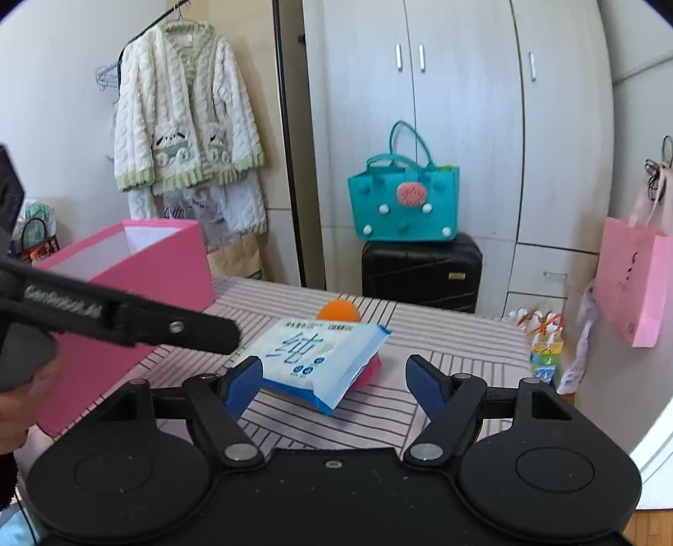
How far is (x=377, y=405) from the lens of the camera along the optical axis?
0.233 metres

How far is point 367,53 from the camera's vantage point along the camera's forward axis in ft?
2.558

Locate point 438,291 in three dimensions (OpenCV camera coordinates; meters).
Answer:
(0.294, -0.002, 0.846)

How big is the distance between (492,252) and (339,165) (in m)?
0.592

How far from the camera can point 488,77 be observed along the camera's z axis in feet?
2.265

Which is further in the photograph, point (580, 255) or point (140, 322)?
point (580, 255)

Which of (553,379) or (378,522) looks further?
(553,379)

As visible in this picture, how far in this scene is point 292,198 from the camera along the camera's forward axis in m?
0.877

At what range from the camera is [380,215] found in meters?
0.851

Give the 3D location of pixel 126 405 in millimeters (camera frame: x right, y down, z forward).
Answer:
(-57, 32, 69)

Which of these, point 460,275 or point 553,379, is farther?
point 553,379

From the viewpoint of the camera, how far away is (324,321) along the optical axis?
0.265 meters

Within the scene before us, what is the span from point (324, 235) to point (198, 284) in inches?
32.25

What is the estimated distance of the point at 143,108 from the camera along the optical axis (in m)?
0.720

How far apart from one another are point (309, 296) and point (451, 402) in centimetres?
32.0

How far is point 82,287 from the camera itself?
0.078 metres

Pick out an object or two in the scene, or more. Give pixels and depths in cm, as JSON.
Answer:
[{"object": "pack", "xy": [320, 357], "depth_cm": 21.8}, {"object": "ball", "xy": [339, 312], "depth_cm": 29.8}, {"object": "knitted cardigan", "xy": [185, 114], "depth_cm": 83.3}]

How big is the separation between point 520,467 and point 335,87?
1.084 m
